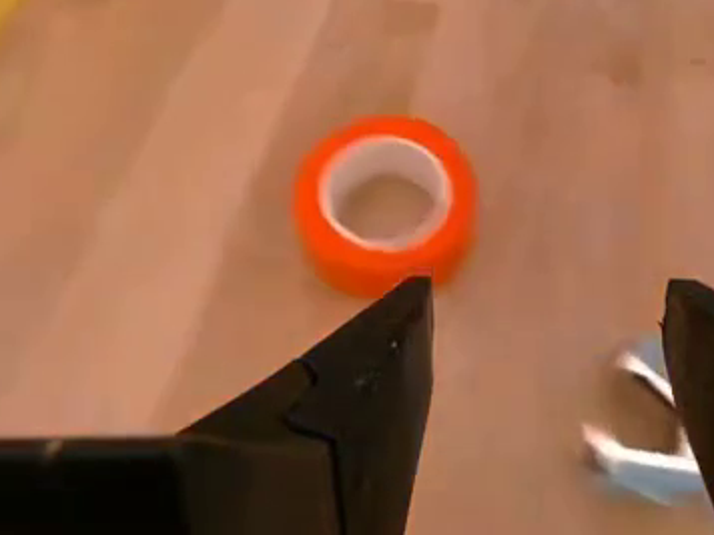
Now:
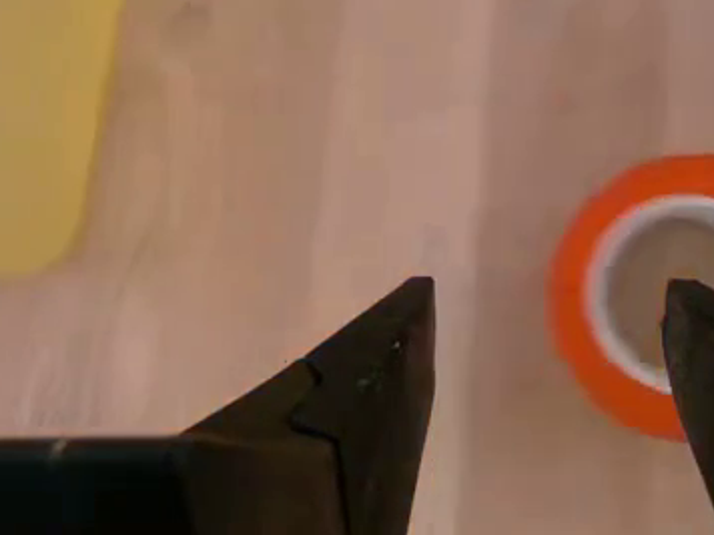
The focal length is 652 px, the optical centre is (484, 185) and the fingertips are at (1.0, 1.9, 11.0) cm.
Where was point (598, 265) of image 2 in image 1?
[332, 166]
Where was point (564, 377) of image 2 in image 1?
[293, 230]
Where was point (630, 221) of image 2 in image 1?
[361, 151]
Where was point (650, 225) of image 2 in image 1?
[370, 149]
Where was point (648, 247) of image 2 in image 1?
[364, 161]
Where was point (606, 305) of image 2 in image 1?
[330, 188]
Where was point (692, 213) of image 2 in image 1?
[397, 147]
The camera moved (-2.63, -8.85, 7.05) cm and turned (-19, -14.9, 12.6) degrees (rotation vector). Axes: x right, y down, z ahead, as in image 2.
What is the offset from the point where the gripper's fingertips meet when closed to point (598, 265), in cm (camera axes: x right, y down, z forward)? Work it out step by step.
Match in image 1: (332, 166)
Lens distortion: small
Corrected for the turn = (332, 166) rotated by (19, 14.9, -12.6) degrees = (475, -40)
Parallax in y = -40 - 265 = -305 px
Pixels from centre = -40 - 185 = -225 px
Depth = (focal length · move down - pixels from centre · move ahead) / parallax = (652 · (-8.85) - (-225) · 7.05) / (-305) = (-5770.2 - (-1586.25)) / (-305) = -4183.95 / (-305) = 13.7 cm
Right of the camera = (x - centre x) · depth / focal length = (598 - 484) · 13.7 / 652 = 2.4 cm
Down from the camera = (y - centre y) · depth / focal length = (265 - 185) · 13.7 / 652 = 1.7 cm
From the fingertips = (right, down, depth) - fingertips = (2.4, 1.7, 13.7) - (1.0, 1.9, 11.0) = (1.4, -0.2, 2.7) cm
If I closed now, would that point be between the fingertips? no
